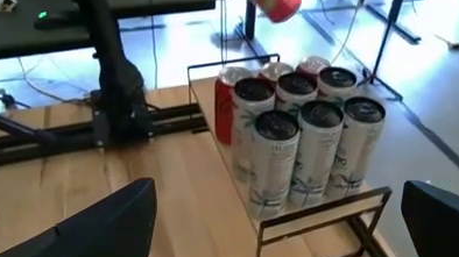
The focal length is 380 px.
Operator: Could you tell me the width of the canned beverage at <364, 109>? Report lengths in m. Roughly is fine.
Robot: approximately 0.04 m
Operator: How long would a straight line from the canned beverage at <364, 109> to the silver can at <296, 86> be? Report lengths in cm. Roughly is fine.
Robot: approximately 10 cm
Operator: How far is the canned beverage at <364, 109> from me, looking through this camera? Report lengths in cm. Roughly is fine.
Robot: approximately 49 cm
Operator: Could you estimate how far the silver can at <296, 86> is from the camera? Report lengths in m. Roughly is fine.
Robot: approximately 0.52 m
